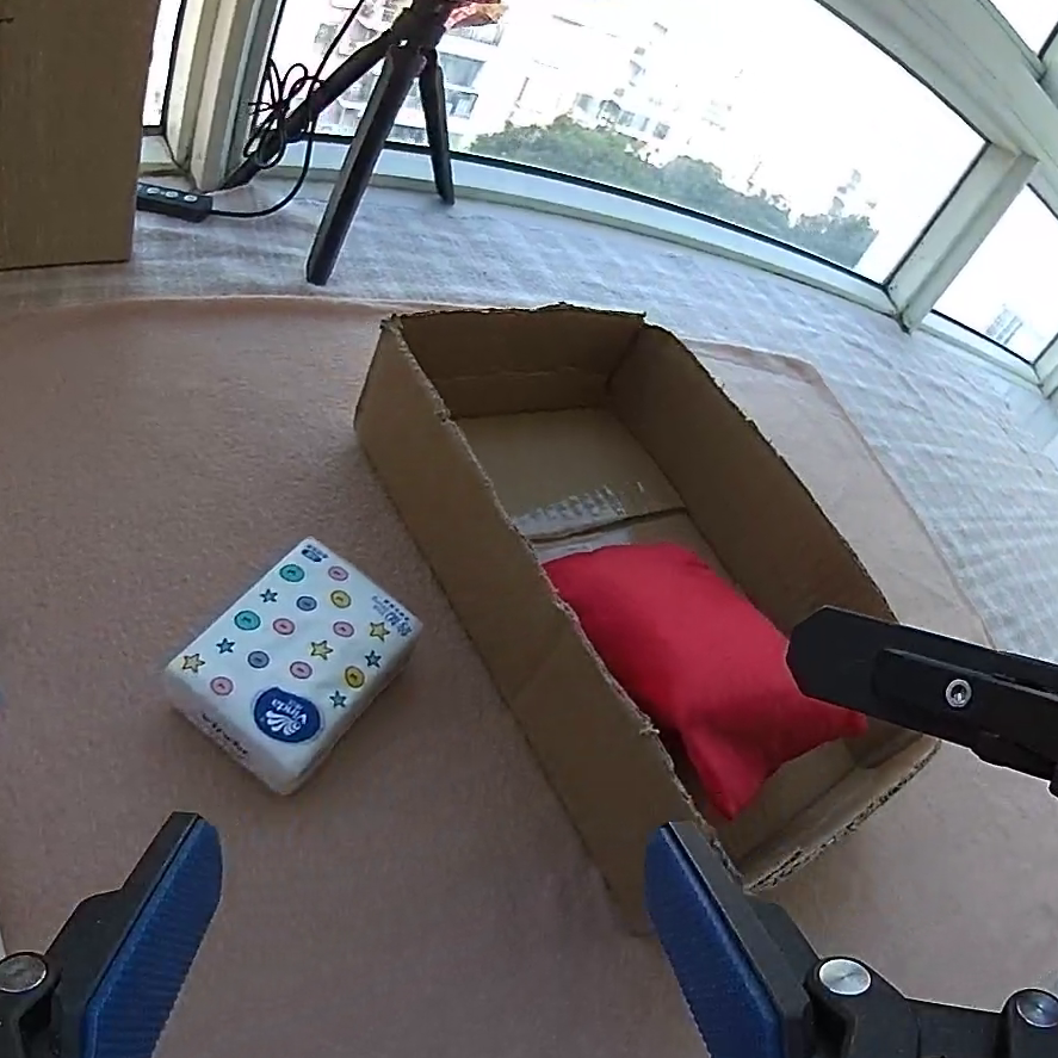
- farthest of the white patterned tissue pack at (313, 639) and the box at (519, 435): box
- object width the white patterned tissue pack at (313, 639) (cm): 5.5
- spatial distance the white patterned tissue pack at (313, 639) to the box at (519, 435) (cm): 18.2
